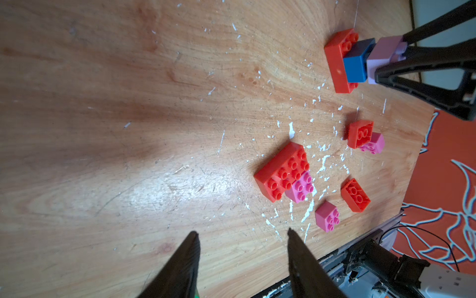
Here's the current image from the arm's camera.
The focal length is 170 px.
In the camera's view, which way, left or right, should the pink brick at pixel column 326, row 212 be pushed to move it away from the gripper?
Right.
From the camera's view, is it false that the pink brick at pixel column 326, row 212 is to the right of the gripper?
No.
